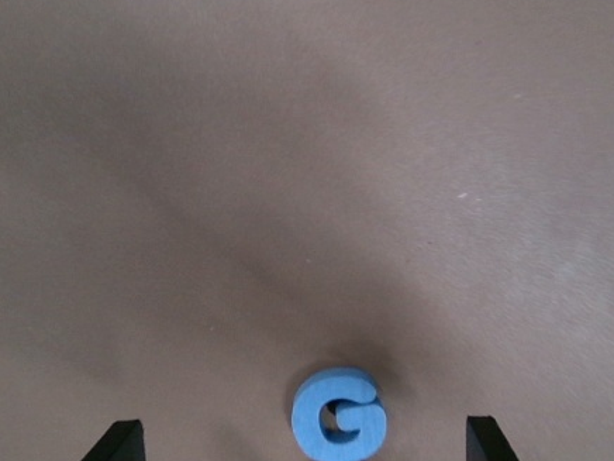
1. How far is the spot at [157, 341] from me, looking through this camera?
18.7 cm
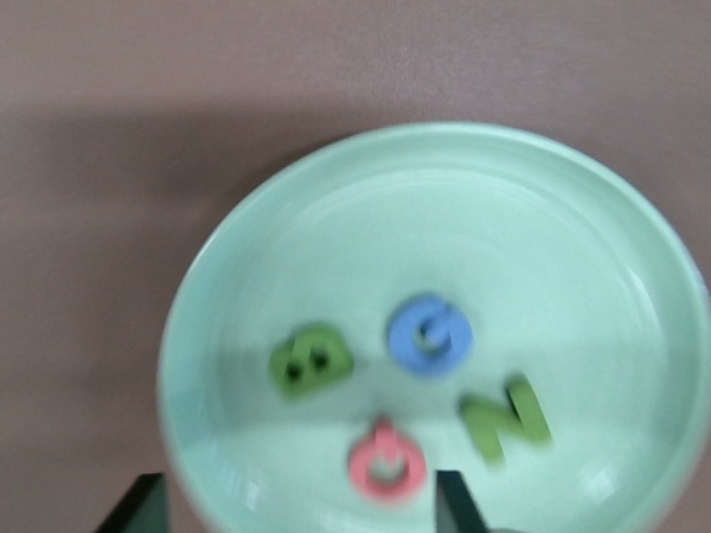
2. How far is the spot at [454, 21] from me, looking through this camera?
18.3 cm
